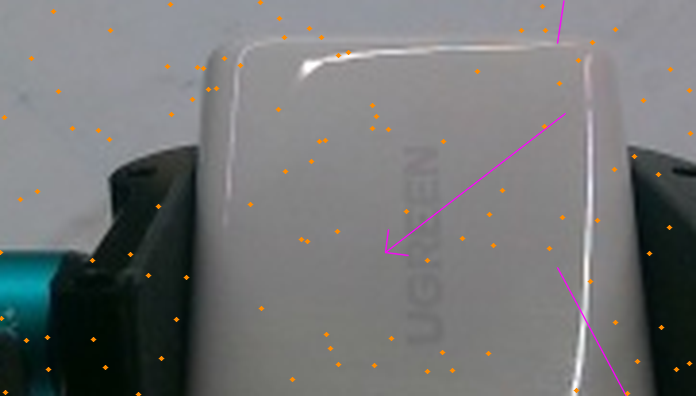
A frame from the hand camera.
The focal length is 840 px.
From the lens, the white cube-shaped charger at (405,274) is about 9 cm away.
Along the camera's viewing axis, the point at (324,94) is 10 cm out.
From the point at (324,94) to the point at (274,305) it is 3 cm.
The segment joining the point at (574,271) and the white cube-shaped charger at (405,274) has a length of 2 cm.
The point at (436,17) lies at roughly 25 cm from the camera.
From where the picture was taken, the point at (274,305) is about 9 cm away.
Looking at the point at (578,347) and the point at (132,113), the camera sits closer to the point at (578,347).
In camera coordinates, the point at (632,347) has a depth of 9 cm.
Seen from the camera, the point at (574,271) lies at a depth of 9 cm.
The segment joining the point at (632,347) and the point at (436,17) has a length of 18 cm.
